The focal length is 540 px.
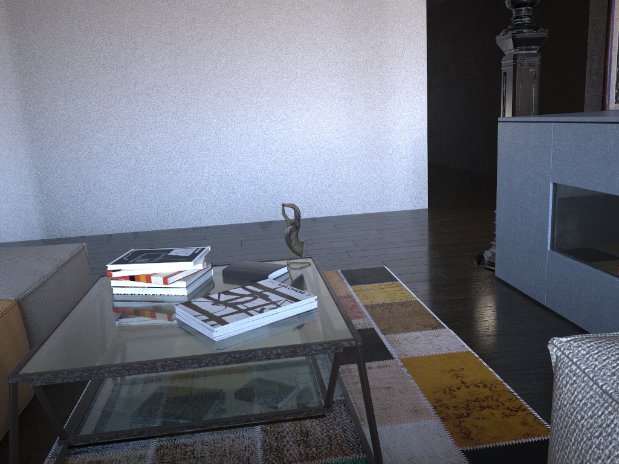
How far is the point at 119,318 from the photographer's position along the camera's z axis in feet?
4.69

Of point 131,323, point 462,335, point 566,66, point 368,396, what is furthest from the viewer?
point 566,66

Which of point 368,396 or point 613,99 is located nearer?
point 368,396

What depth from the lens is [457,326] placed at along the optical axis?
2.27m

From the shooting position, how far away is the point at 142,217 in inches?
183

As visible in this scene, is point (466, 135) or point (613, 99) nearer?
point (613, 99)

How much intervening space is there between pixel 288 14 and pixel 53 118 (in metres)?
2.12

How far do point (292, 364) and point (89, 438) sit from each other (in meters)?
0.58

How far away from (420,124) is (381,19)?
0.96 metres

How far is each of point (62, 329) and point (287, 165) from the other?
348 cm

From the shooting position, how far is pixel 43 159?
4438mm

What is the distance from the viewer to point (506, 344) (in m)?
2.07

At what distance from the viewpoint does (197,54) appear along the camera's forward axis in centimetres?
443

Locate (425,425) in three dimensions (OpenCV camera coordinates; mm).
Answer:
(336, 552, 1556)

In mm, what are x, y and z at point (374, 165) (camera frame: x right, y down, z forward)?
(584, -626, 4819)

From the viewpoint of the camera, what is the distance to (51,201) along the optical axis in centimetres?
452

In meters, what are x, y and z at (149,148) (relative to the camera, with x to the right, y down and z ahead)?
(-1.36, -0.74, 4.53)

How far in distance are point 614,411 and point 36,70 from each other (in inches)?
188

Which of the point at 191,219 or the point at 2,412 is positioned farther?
the point at 191,219

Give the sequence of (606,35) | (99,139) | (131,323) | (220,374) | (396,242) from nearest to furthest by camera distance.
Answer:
(131,323), (220,374), (396,242), (99,139), (606,35)

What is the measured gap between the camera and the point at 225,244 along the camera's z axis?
157 inches

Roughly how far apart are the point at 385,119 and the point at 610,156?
2.97 m

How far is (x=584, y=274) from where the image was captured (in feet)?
6.86
